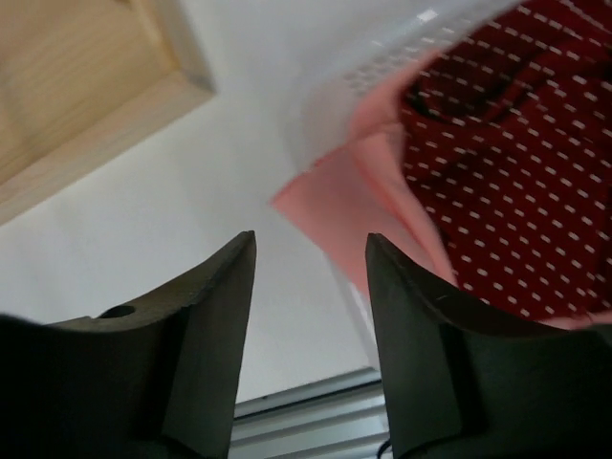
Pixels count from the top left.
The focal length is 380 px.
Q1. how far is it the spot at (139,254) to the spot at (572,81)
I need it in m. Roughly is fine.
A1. 0.41

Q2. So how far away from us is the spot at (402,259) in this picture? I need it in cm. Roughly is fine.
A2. 12

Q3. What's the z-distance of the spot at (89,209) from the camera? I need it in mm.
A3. 431

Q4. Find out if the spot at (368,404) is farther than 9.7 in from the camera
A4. yep

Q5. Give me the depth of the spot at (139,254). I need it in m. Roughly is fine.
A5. 0.42

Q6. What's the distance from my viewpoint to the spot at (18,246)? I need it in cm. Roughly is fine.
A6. 45

